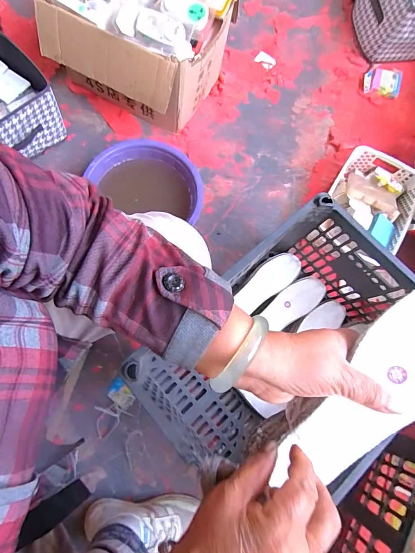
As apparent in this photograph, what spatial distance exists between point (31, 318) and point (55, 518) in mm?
319

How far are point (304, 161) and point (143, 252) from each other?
0.83 m

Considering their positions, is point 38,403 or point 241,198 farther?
point 241,198

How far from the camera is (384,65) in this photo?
3.562 ft

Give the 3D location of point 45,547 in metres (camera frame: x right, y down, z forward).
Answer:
(-0.187, 0.302, 0.375)

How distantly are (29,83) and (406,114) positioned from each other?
3.696ft

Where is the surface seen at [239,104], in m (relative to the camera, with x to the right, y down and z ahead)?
(0.089, -0.548, 1.004)

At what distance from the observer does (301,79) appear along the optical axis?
1043 mm

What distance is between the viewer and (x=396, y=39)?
1014mm

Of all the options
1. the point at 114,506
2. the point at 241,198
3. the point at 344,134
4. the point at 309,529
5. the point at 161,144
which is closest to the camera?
the point at 309,529

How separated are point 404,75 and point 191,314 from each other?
4.066 ft

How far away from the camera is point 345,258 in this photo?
0.71 meters

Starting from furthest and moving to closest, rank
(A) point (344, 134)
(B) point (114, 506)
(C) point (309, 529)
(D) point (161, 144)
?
(A) point (344, 134) → (D) point (161, 144) → (B) point (114, 506) → (C) point (309, 529)

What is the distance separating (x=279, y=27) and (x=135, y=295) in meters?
1.22

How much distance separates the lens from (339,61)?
42.39 inches

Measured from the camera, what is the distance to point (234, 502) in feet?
0.82

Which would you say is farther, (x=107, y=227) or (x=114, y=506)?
(x=114, y=506)

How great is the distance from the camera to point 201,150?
3.075ft

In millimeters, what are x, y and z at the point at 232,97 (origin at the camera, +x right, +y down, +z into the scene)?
(70, -566, 995)

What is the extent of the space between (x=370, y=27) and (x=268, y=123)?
46.7 centimetres

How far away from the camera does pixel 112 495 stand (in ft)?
2.36

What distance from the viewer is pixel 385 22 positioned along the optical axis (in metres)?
0.99

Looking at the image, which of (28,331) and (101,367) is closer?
(28,331)
